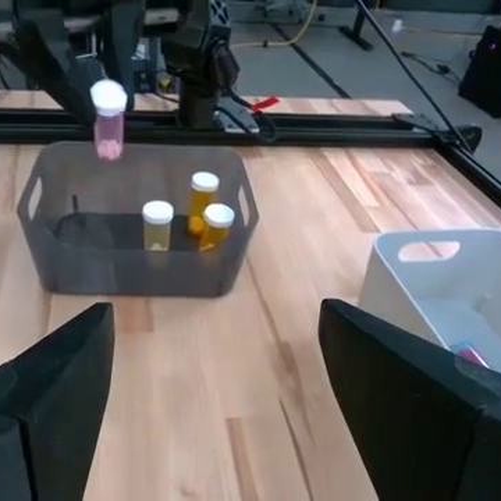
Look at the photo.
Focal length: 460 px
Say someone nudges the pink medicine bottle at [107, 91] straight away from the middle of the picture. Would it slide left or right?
Left.
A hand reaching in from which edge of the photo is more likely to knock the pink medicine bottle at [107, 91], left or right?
Left.
